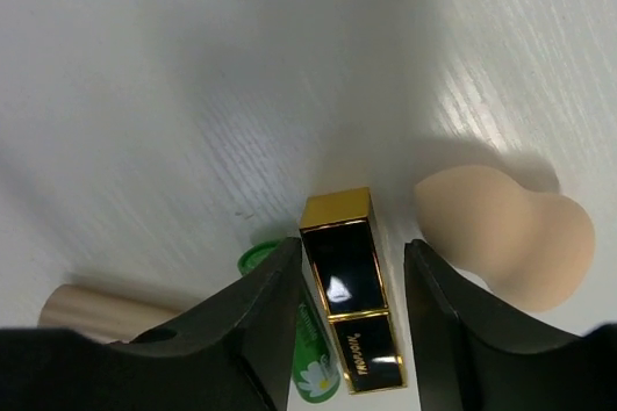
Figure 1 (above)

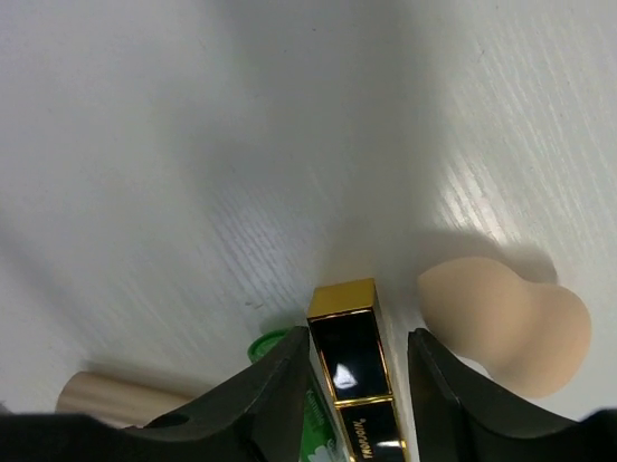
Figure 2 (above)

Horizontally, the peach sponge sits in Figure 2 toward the right.
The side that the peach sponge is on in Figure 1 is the right.
